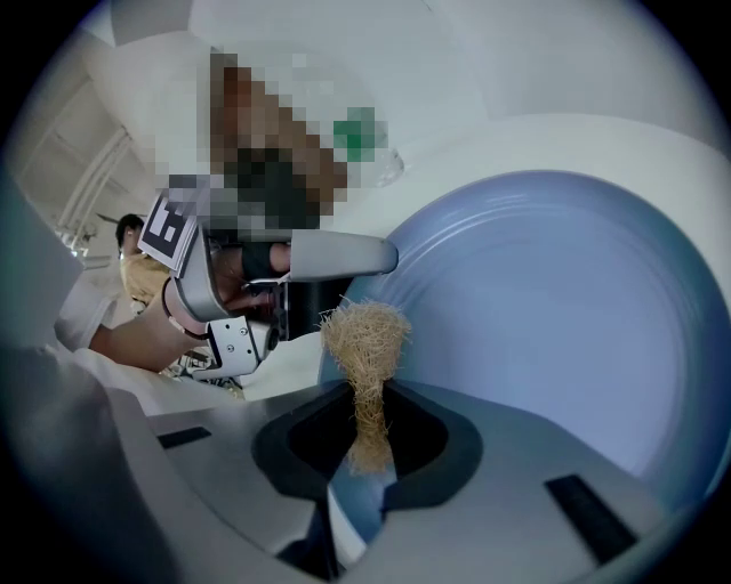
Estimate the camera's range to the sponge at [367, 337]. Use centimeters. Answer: It's roughly 10.4cm from the lens.
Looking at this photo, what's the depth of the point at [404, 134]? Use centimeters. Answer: 30.6cm, roughly.
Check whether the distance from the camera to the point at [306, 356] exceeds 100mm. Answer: Yes.
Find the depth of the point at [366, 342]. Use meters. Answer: Maybe 0.103m.
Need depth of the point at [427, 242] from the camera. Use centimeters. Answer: 12.3cm, roughly.
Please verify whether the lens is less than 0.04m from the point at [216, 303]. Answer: No.
